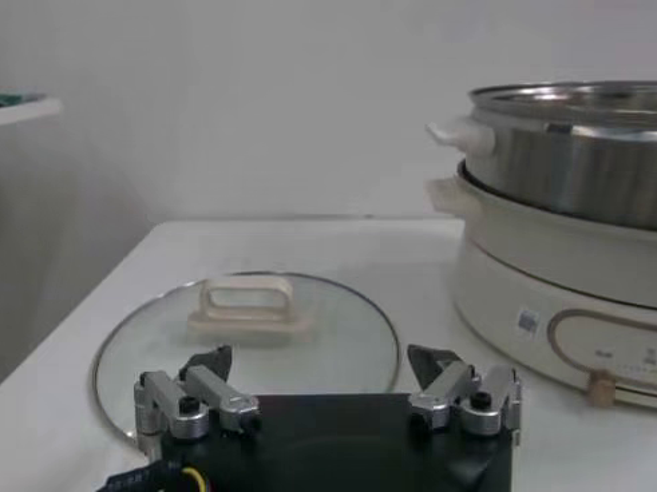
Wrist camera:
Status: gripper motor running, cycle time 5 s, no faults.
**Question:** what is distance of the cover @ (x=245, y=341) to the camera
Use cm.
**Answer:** 42.3 centimetres

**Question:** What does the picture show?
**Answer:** A robot gripper is in front of a white surface with a clear glass lid lying on it and a cream electric cooker topped by a metal steamer pot on the right.

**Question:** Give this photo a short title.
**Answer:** Gripper facing a kitchen countertop

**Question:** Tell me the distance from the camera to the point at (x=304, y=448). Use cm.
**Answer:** 14.5 centimetres

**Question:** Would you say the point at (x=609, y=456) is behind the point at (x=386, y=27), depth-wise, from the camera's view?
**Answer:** no

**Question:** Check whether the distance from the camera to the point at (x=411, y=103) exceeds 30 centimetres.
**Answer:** yes

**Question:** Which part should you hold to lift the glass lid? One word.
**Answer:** Handle

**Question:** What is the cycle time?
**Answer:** 5 s

